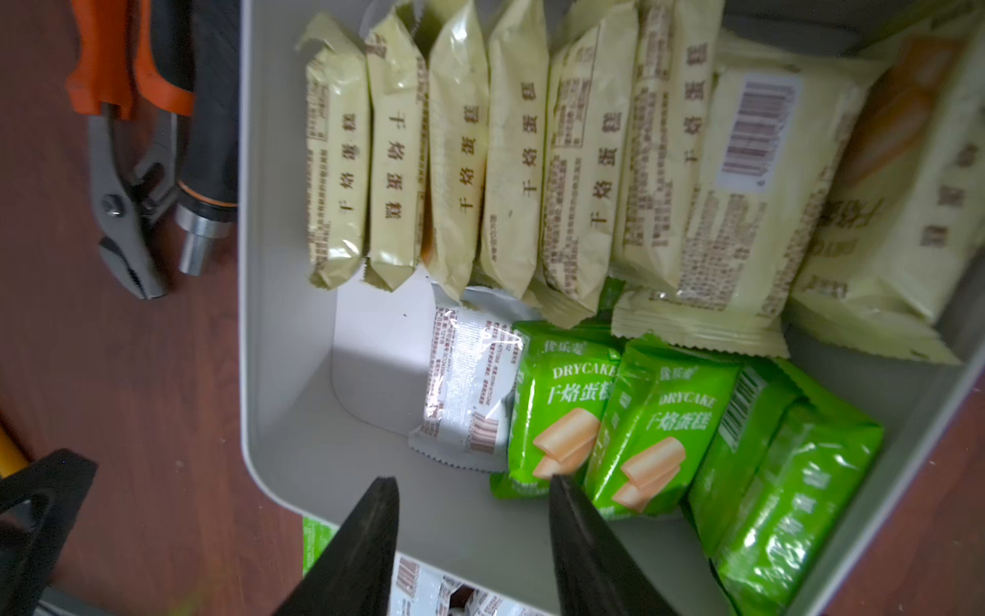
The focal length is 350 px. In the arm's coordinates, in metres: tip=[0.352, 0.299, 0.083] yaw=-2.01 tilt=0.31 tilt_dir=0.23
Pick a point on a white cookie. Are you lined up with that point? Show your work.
White cookie: at (469, 385)
Where the gripper would land: (510, 393)
Gap right in the image: about -0.019 m
Gap up in the image: about 0.001 m
Image right, in the arm's axes = (cos(yaw), sin(yaw)) = (cos(-2.01), sin(-2.01)) = (-0.425, -0.905)
Image up, in the arm's axes = (-sin(yaw), cos(yaw)) = (0.905, -0.425)
Move = gap right * image right + gap up * image up = -0.019 * (-0.425, -0.905) + 0.001 * (0.905, -0.425) = (0.009, 0.017) m
Goal = tip + move = (0.352, 0.299) + (0.009, 0.017) = (0.361, 0.316) m
Distance to move = sqrt(0.009^2 + 0.017^2) = 0.019 m
Lined up (within 0.02 m)? 0.019 < 0.02, so yes
